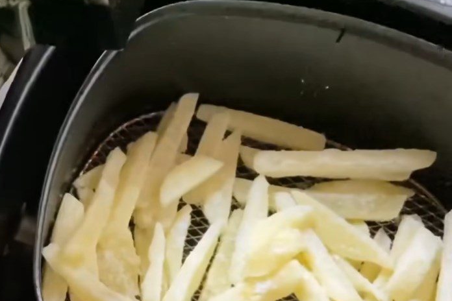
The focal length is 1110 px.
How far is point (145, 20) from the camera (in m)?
0.466
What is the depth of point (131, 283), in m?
0.450
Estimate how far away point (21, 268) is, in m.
0.411
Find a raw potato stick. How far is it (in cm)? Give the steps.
Position in the image: (342, 163)
Edge pixels: (245, 163), (434, 160)
Size in the image = √((434 - 245)² + (163 - 160)²) = 189 px
Physical size ≈ 8.3 cm
Distance from the camera = focal length × physical size / size in the image = 1110 × 8.3 / 189 = 48.7 cm
